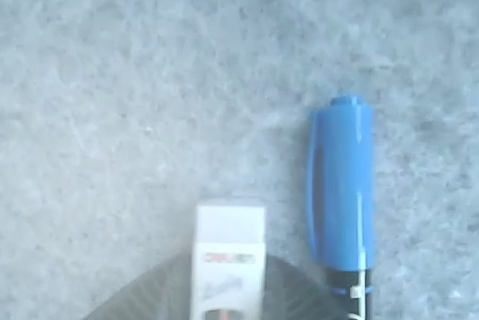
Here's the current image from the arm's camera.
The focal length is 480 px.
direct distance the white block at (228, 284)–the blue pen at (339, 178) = 3.5 centimeters
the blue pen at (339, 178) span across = 1.6 centimeters
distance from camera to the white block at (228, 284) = 10.6 centimeters
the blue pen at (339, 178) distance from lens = 11.1 centimeters
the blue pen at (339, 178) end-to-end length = 4.8 centimeters
